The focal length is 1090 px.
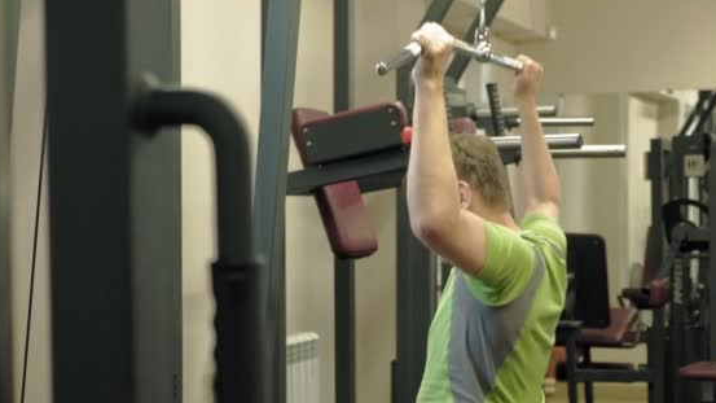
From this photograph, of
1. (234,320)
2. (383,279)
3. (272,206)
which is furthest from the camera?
(383,279)

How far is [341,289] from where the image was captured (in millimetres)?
4509

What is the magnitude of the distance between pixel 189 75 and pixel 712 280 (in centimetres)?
262

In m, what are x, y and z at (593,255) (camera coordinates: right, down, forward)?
(1.30, 0.30, 6.02)

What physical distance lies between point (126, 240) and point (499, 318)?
4.83 feet

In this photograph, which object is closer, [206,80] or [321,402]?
[206,80]

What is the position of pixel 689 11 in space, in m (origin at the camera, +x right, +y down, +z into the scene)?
(2.19, -1.26, 7.20)

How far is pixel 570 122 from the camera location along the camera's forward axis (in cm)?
355

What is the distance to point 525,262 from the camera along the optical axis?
2007 mm

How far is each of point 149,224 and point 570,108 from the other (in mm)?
7042

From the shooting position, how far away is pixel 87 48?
0.64 meters

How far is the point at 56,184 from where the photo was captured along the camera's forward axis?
64 cm

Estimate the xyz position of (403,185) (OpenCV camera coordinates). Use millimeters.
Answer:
(156, -54, 3754)

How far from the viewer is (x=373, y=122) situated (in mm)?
3246

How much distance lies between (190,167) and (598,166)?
174 inches

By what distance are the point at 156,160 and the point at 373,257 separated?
506 cm

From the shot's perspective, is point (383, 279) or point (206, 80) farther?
point (383, 279)

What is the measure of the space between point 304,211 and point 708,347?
79.7 inches

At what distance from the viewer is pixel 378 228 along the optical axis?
5.70 meters

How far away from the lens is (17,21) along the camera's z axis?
106 inches

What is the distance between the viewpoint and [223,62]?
421 cm

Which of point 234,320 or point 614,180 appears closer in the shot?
point 234,320

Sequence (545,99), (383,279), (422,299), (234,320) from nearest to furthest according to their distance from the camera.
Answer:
1. (234,320)
2. (422,299)
3. (383,279)
4. (545,99)
